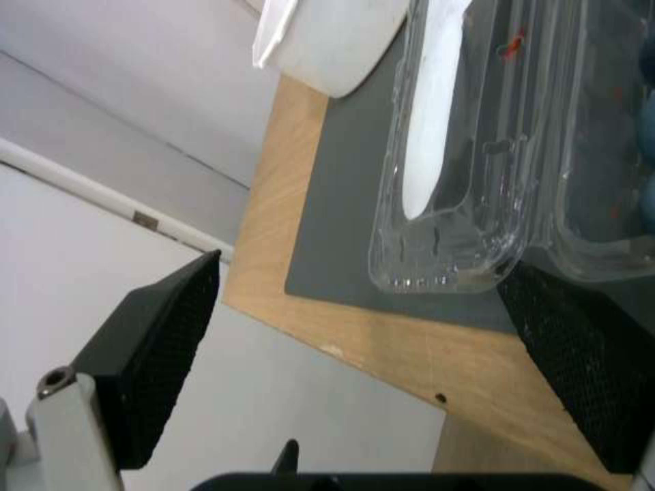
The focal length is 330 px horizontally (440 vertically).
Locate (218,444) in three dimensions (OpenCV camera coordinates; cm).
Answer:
(-23.5, 31.5, 70.8)

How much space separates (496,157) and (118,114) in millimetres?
1041

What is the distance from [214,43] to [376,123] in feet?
2.11

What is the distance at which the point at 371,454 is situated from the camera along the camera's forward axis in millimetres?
925

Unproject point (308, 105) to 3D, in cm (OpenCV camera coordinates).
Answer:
(-2.7, -15.2, 46.3)

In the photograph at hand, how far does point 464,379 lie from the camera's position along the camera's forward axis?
0.487ft

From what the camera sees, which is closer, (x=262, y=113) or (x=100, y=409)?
(x=100, y=409)

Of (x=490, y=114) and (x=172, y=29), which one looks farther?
(x=172, y=29)

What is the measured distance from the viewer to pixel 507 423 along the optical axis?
12.8 centimetres

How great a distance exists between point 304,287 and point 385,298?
121 mm

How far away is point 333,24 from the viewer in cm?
26.5

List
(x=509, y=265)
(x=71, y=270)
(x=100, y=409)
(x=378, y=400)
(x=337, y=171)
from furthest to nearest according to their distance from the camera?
(x=378, y=400) > (x=71, y=270) > (x=337, y=171) > (x=509, y=265) > (x=100, y=409)

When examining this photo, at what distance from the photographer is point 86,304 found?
58.8 cm

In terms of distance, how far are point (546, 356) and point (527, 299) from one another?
0.01 meters

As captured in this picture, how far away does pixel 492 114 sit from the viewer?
0.13 metres

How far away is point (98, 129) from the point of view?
32.98 inches

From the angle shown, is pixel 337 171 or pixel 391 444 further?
pixel 391 444

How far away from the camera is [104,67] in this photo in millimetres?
818

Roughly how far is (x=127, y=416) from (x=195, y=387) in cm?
67.8

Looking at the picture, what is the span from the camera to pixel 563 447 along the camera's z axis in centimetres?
11.1

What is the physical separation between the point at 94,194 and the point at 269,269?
1.339 ft

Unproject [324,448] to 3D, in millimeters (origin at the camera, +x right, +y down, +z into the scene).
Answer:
(-9, 382, 844)

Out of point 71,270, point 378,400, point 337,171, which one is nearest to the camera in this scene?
point 337,171
